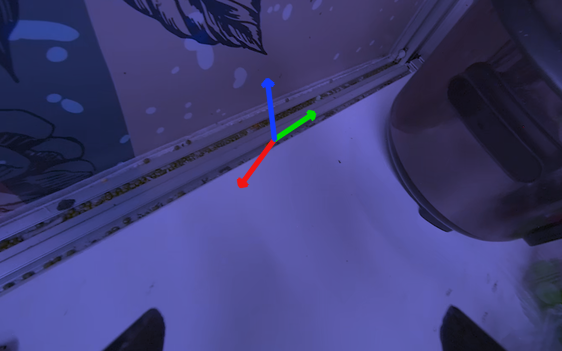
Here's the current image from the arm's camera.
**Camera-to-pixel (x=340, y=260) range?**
approximately 9.8 in

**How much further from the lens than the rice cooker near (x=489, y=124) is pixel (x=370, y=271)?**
approximately 3.4 in

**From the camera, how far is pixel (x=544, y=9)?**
approximately 6.1 in

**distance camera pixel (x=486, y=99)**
approximately 6.4 in

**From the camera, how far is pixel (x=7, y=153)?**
approximately 8.0 in

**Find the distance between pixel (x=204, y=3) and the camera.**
approximately 7.9 in

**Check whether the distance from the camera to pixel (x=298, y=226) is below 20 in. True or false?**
true

